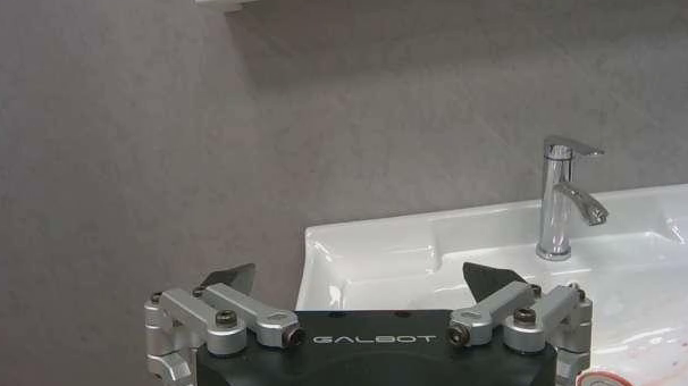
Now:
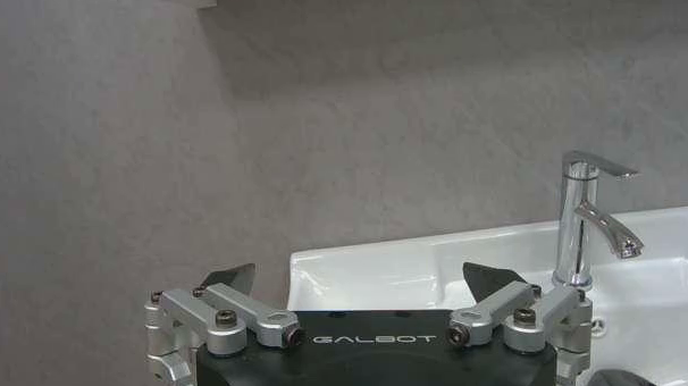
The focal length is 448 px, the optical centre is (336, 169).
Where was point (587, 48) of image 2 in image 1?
[566, 46]
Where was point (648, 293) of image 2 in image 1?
[619, 260]
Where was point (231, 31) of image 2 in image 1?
[254, 32]
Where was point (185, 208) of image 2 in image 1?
[212, 188]
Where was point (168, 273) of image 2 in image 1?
[196, 246]
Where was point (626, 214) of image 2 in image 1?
[603, 193]
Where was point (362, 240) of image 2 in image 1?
[368, 216]
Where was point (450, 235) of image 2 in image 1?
[446, 212]
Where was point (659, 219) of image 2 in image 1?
[631, 197]
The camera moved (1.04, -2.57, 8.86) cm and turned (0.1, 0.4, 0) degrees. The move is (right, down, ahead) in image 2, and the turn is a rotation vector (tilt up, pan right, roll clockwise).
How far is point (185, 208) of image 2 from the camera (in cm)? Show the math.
In image 1: (212, 188)
Lens distortion: small
Without the rotation = (212, 188) rotated by (-0.1, -0.4, 0) degrees = (209, 189)
Disparity in x = 209 - 185 = 24 px
Pixels from centre = 209 - 336 = -127 px
Depth = (focal length × move right - pixels from centre × move ahead) / disparity = (448 × 1.04 - (-127) × 8.86) / 24 = (465.92 - (-1125.22)) / 24 = 1591.14 / 24 = 66.3 cm
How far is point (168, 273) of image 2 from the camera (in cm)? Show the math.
In image 1: (196, 246)
Lens distortion: small
Without the rotation = (196, 246) rotated by (-0.1, -0.4, 0) degrees = (193, 247)
Disparity in y = 247 - 273 = -26 px
Pixels from centre = 247 - 169 = 78 px
Depth = (focal length × move down - pixels from centre × move ahead) / disparity = (448 × (-2.57) - 78 × 8.86) / (-26) = (-1151.36 - 691.08) / (-26) = -1842.44 / (-26) = 70.9 cm
